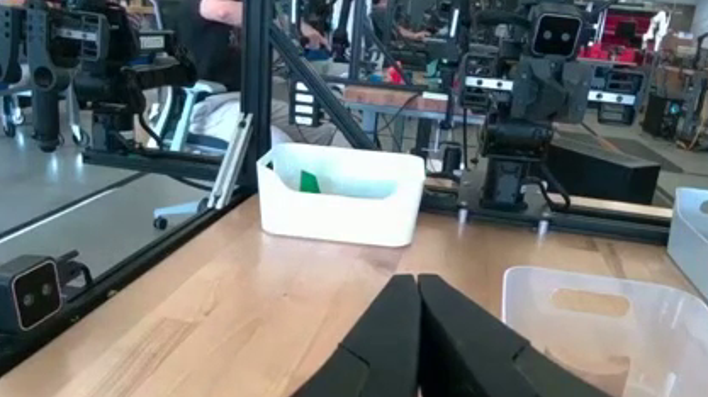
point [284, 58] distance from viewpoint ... 77 centimetres
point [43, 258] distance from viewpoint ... 43 centimetres
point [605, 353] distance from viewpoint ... 42 centimetres
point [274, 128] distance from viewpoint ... 84 centimetres
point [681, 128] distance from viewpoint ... 471 centimetres
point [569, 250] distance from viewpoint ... 68 centimetres
